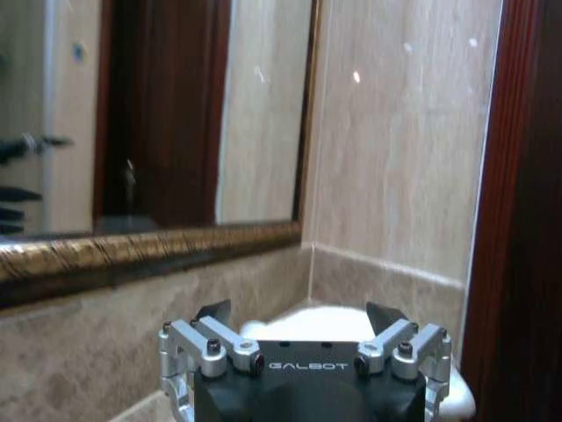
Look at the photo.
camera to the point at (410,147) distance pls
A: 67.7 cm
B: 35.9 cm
A: 67.7 cm
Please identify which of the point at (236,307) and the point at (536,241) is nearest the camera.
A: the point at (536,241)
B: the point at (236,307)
B: the point at (236,307)
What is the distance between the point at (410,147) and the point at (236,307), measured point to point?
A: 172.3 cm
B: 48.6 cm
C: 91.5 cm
B: 48.6 cm
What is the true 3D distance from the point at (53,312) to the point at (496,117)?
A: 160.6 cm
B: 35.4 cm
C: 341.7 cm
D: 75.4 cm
D: 75.4 cm
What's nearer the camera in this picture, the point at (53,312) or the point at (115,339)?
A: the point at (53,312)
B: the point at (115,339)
A: the point at (53,312)
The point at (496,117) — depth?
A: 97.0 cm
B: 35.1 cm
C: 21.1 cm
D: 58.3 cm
D: 58.3 cm
